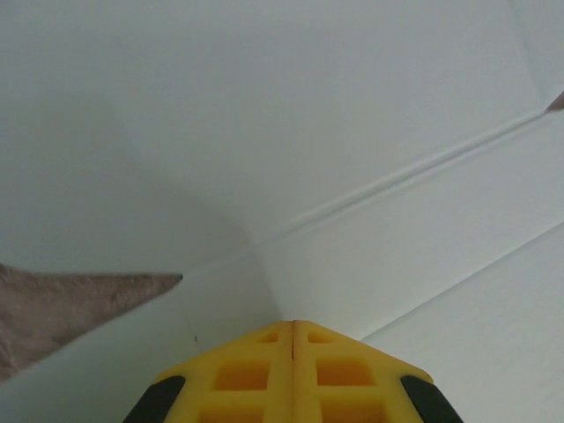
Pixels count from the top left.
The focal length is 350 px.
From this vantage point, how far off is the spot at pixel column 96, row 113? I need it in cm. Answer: 9.0
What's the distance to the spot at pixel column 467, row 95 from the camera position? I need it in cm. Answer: 11.9
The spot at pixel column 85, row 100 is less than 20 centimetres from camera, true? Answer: Yes
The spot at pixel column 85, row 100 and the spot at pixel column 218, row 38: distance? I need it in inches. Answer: 1.6
